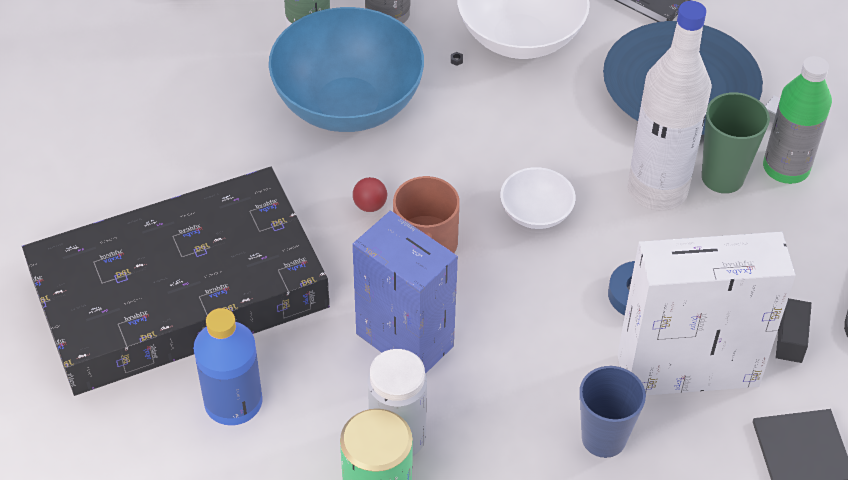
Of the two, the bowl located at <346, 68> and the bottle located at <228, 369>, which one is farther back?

the bowl

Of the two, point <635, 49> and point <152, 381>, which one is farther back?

point <635, 49>

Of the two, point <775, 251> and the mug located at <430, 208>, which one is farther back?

the mug located at <430, 208>

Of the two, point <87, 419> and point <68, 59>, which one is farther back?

point <68, 59>

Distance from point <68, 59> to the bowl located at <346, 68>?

approximately 1.2 feet

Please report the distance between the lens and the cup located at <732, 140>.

approximately 6.1 feet

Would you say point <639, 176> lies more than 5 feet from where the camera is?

yep

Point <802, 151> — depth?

approximately 6.3 feet

